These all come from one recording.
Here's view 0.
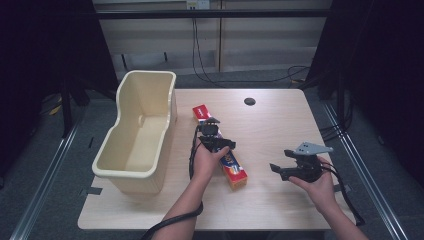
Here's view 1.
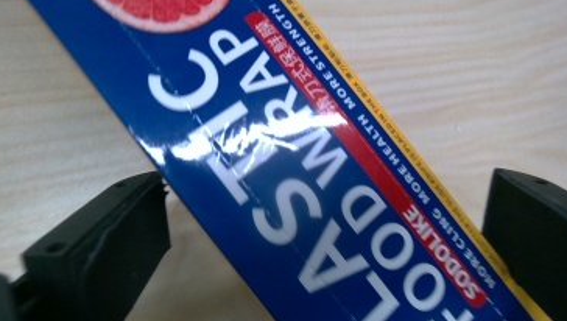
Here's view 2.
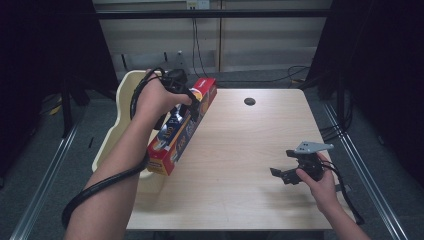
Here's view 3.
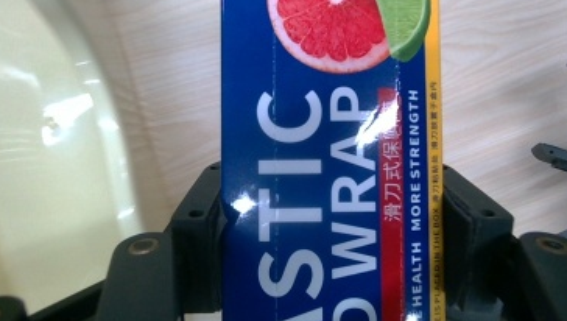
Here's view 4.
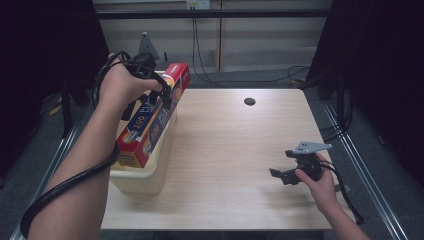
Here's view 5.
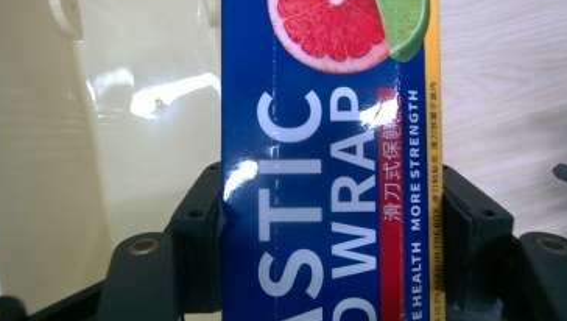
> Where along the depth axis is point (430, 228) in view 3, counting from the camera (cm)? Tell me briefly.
8.0 centimetres or so.
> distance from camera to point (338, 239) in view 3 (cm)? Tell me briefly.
Maybe 8.0 centimetres.
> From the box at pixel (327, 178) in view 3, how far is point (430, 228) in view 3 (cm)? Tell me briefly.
About 2.7 centimetres.
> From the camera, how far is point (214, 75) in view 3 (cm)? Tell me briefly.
Estimated at 30.3 centimetres.
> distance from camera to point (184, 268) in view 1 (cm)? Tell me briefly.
11.0 centimetres or so.
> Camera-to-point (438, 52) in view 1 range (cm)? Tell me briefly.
Its depth is about 16.1 centimetres.
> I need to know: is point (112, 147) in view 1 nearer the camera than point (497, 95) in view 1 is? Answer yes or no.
Yes
